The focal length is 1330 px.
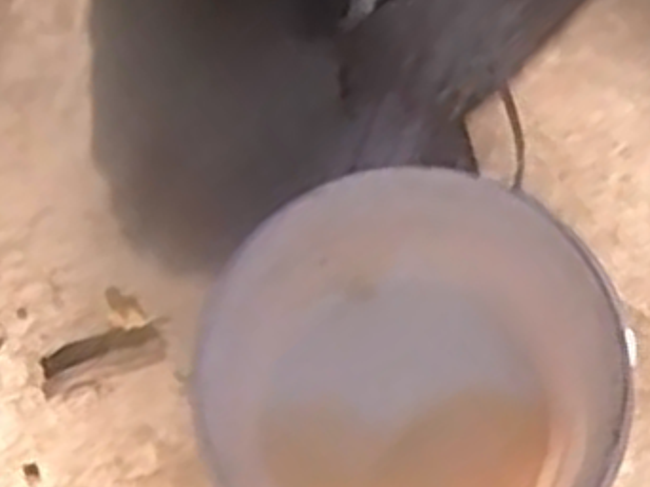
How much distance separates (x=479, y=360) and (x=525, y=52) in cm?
15.6

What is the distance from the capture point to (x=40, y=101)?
664mm

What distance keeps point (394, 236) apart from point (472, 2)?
0.145 metres

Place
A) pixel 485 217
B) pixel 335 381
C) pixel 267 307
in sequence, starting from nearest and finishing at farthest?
pixel 485 217 < pixel 267 307 < pixel 335 381

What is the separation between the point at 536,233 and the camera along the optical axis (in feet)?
1.623

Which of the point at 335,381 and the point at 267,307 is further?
the point at 335,381

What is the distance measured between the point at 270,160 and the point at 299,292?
0.101 meters

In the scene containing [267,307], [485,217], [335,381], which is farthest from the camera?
[335,381]

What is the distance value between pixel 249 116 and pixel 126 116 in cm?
6.2

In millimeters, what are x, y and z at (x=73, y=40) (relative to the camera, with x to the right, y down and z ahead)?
(-126, -102, 670)

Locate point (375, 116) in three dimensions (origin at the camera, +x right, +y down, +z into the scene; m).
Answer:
(0.025, -0.062, 0.652)

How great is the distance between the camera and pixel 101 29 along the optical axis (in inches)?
26.43

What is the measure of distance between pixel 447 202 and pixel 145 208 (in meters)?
0.199

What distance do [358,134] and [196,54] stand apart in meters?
0.092

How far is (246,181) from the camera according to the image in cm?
65.5

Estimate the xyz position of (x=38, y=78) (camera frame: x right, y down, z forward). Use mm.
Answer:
(-143, -82, 666)

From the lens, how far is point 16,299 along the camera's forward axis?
0.634m

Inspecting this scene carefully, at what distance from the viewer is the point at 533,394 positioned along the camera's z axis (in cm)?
62.9

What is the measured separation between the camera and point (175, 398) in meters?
0.627

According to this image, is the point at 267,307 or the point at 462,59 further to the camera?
the point at 462,59

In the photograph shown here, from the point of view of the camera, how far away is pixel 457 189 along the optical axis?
50.0 cm

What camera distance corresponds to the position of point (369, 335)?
2.079 ft

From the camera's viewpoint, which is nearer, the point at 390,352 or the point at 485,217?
the point at 485,217
